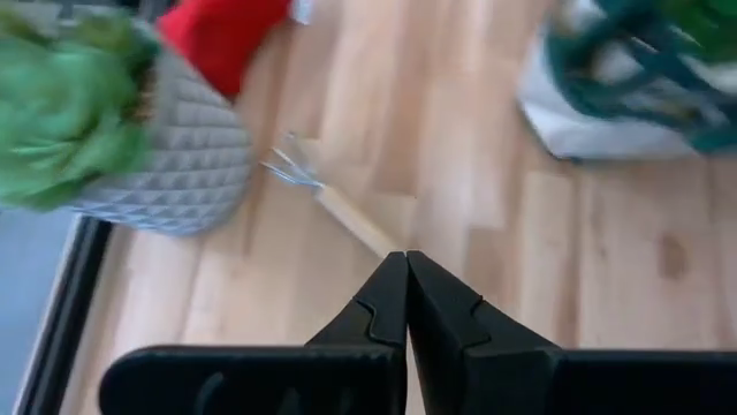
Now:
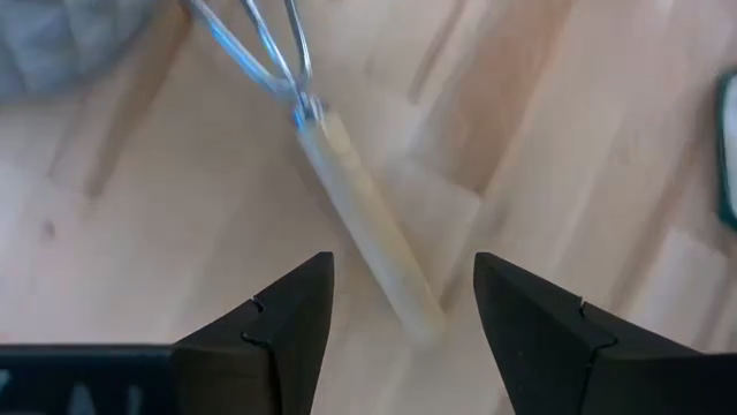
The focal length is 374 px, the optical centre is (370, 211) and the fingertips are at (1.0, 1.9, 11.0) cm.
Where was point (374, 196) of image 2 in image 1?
[354, 211]
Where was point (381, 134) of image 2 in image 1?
[355, 184]
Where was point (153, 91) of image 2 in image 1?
[255, 204]
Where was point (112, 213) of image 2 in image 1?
[257, 261]
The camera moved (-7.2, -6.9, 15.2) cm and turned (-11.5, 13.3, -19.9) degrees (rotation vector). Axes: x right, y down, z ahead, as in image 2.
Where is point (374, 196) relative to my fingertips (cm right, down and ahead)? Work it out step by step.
Same point in image 1: (354, 211)
Lens distortion: small
Without the rotation = (354, 211) rotated by (11.5, -13.3, 19.9) degrees = (279, 113)
Disparity in x = 279 − 374 = -95 px
Pixels from centre = 279 − 370 = -91 px
Depth = (focal length × move right − pixels from centre × move ahead) ÷ disparity = (374 × (-7.2) − (-91) × 15.2) ÷ (-95) = (-2692.8 − (-1383.2)) ÷ (-95) = -1309.6 ÷ (-95) = 13.8 cm
Right of the camera = (x − centre x) × depth ÷ focal length = (374 − 370) × 13.8 ÷ 374 = 0.1 cm
Down from the camera = (y − centre y) × depth ÷ focal length = (196 − 211) × 13.8 ÷ 374 = -0.6 cm
From the fingertips = (right, down, depth) − fingertips = (0.1, -0.6, 13.8) − (1.0, 1.9, 11.0) = (-0.9, -2.5, 2.8) cm
Between the fingers? no
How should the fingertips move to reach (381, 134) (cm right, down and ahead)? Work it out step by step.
Same point in image 1: (355, 184)
Lens distortion: small
Without the rotation = (355, 184) rotated by (11.5, -13.3, 19.9) degrees = (290, 86)
Disparity in x = 290 − 381 = -91 px
Pixels from centre = 290 − 370 = -80 px
Depth = (focal length × move right − pixels from centre × move ahead) ÷ disparity = (374 × (-7.2) − (-80) × 15.2) ÷ (-91) = (-2692.8 − (-1216)) ÷ (-91) = -1476.8 ÷ (-91) = 16.2 cm
Right of the camera = (x − centre x) × depth ÷ focal length = (381 − 370) × 16.2 ÷ 374 = 0.5 cm
Down from the camera = (y − centre y) × depth ÷ focal length = (134 − 211) × 16.2 ÷ 374 = -3.3 cm
From the fingertips = (right, down, depth) − fingertips = (0.5, -3.3, 16.2) − (1.0, 1.9, 11.0) = (-0.5, -5.2, 5.2) cm
Between the fingers? no
